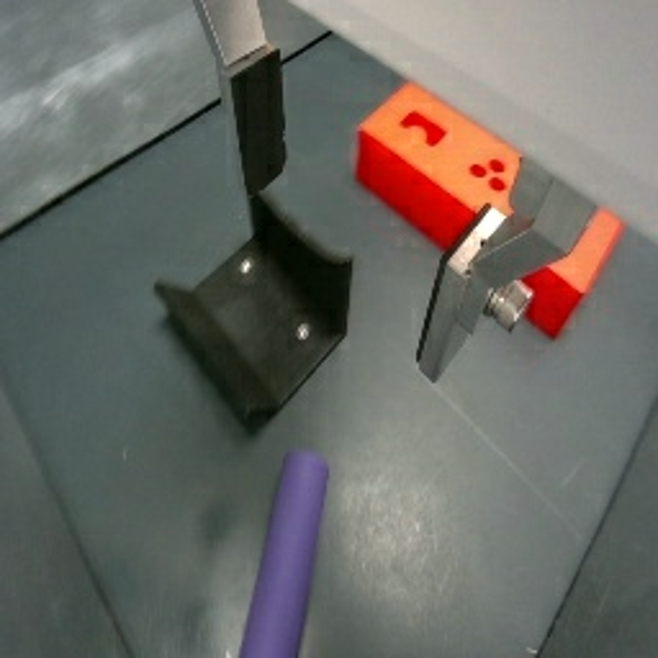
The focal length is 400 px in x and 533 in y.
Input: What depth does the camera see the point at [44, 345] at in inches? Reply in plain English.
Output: Its depth is about 13.4 inches.
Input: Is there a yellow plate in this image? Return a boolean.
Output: false
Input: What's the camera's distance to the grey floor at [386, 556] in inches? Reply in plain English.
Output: It's roughly 10.7 inches from the lens.
